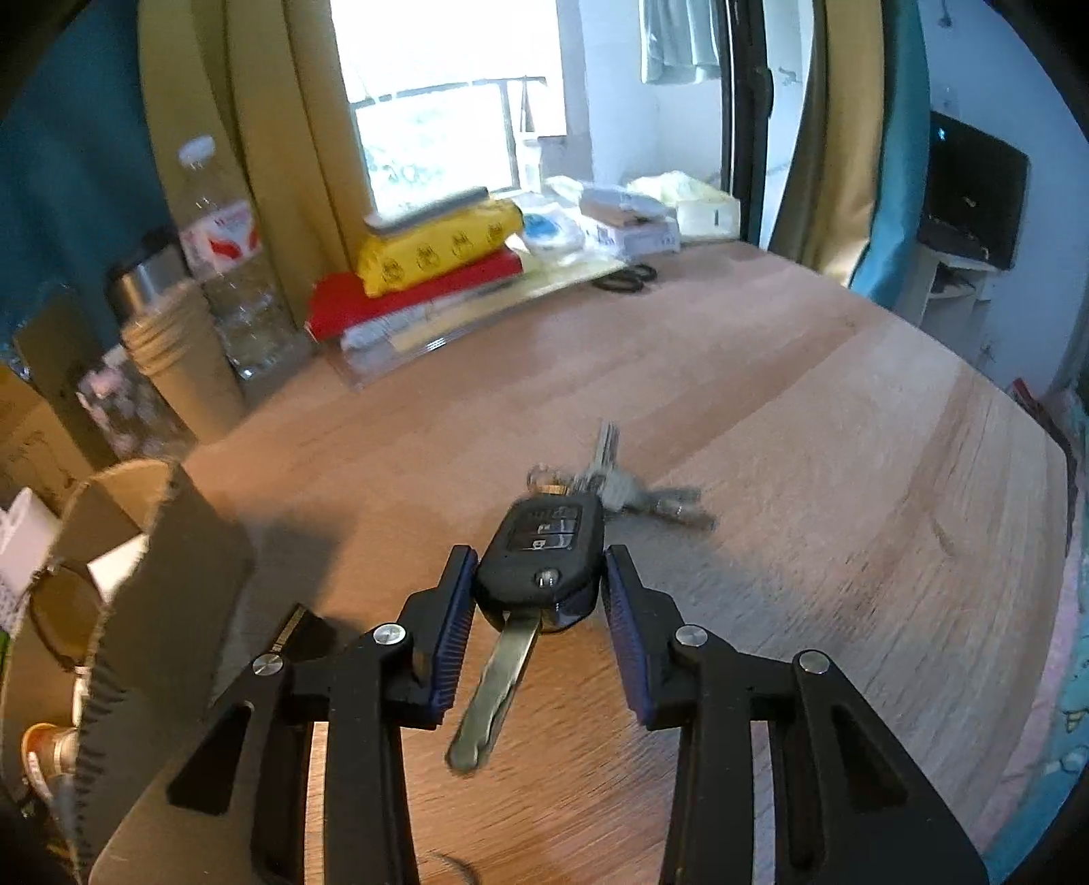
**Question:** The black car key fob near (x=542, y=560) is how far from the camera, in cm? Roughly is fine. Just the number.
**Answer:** 11

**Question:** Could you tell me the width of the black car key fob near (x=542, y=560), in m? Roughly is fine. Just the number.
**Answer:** 0.03

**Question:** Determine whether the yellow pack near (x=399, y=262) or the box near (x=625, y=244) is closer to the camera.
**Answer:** yellow pack

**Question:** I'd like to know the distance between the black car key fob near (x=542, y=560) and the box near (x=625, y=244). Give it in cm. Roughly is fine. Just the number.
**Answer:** 33

